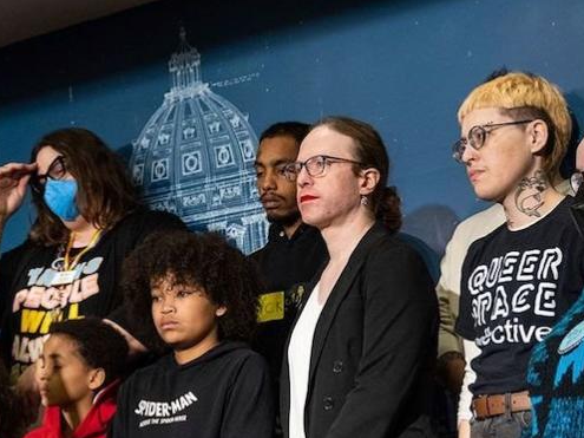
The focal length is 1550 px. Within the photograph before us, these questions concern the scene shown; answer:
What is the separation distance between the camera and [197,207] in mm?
5595

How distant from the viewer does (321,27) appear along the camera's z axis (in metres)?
5.33

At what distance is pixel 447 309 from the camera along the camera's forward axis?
179 inches

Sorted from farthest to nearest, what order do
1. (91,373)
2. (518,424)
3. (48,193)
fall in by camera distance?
(48,193), (91,373), (518,424)

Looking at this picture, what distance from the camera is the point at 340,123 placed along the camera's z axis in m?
4.16

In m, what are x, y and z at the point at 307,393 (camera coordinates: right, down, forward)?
(0.04, 0.43, 3.82)

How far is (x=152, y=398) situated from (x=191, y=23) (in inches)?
77.1

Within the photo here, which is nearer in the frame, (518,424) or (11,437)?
(518,424)

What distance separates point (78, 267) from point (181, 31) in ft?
3.70

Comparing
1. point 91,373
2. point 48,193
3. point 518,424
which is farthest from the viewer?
point 48,193

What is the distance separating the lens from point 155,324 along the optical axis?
4.40 meters

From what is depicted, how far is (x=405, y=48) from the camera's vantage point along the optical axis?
5.11 meters

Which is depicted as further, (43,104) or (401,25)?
(43,104)

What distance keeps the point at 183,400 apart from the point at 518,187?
1.07 m

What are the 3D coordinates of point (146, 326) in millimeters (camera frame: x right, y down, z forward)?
(-431, 319, 4588)

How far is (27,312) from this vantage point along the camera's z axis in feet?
16.9

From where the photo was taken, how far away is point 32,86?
6218 millimetres

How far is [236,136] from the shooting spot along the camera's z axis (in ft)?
18.0

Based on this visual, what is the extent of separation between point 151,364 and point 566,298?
143cm

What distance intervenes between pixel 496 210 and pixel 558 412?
7.30 ft

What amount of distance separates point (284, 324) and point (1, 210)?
1.50 m

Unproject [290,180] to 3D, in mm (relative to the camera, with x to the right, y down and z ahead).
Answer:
(-4, -120, 4783)

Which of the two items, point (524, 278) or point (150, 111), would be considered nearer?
point (524, 278)
